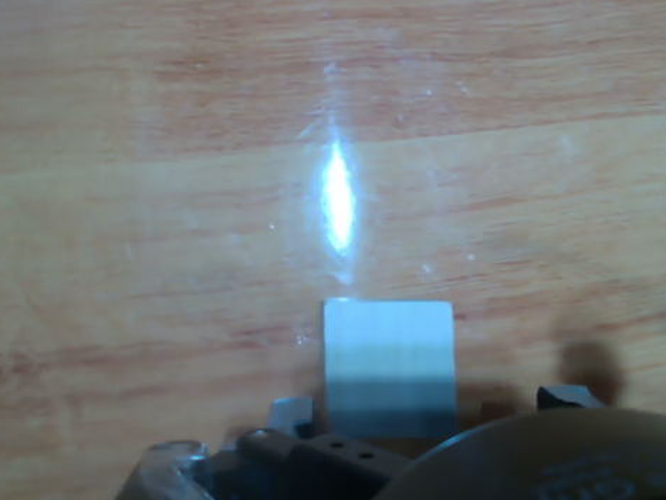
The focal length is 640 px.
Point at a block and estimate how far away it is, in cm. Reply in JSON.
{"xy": [388, 364], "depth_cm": 28.8}
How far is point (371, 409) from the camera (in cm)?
28.6
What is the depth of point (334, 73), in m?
0.298
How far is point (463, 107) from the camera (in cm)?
29.5
